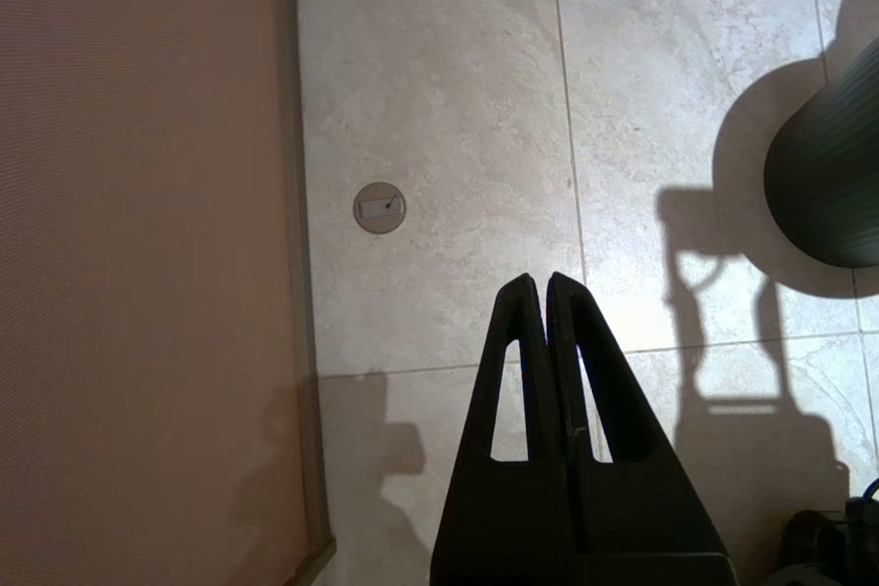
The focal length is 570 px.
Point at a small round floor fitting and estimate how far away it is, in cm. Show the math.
Pixel: (381, 209)
Opposite edges: (353, 208), (407, 208)
Apparent span = 407 − 353 = 54 px
Real span ≈ 6.0 cm
Distance from the camera = focal length × real span ÷ apparent span = 570 × 6.0 ÷ 54 = 63.3 cm
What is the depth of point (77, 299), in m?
0.286
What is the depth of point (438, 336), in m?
0.629
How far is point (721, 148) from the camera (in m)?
0.652
